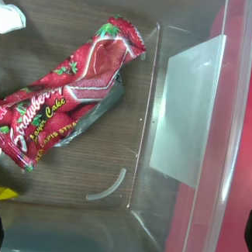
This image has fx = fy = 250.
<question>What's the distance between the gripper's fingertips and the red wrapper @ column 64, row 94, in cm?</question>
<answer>9.6</answer>
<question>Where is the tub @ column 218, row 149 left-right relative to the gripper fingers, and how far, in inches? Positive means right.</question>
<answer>1.8</answer>
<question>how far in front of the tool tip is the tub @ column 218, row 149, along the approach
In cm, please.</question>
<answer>3.3</answer>
